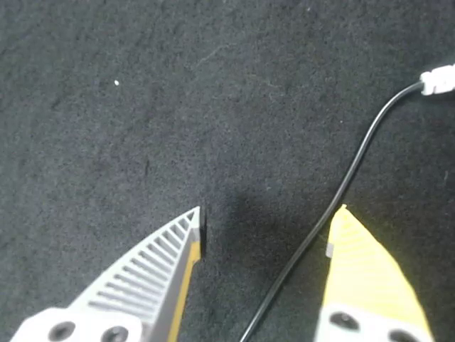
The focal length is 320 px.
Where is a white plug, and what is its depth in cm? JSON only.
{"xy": [441, 79], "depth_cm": 12.6}
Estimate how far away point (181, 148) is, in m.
0.144
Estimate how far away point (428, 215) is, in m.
0.133
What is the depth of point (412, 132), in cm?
13.4
